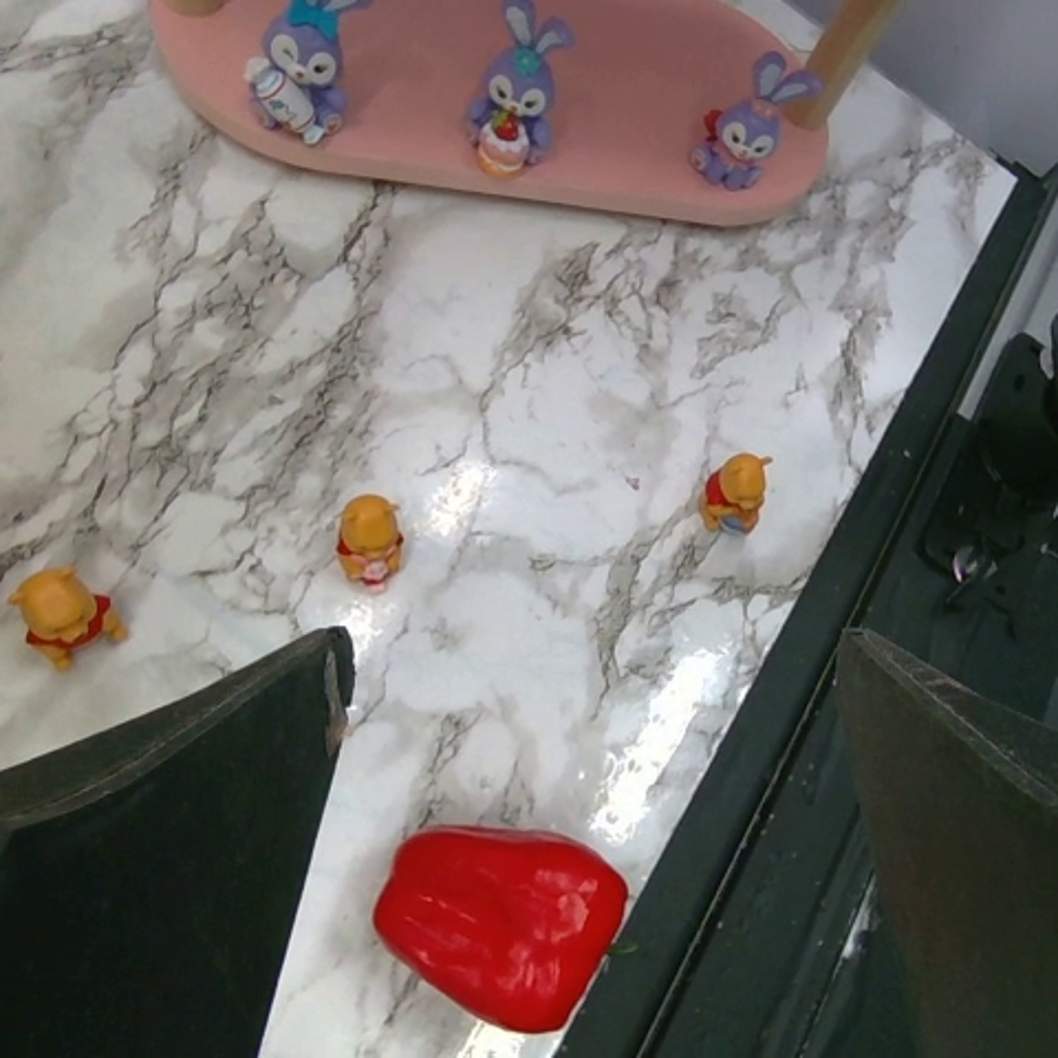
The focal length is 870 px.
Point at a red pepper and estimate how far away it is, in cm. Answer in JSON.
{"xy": [505, 915], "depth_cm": 31.4}
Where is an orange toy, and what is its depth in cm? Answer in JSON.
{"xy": [65, 616], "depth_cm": 32.1}
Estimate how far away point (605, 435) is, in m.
0.467
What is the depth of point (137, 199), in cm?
43.2
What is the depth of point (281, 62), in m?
0.405
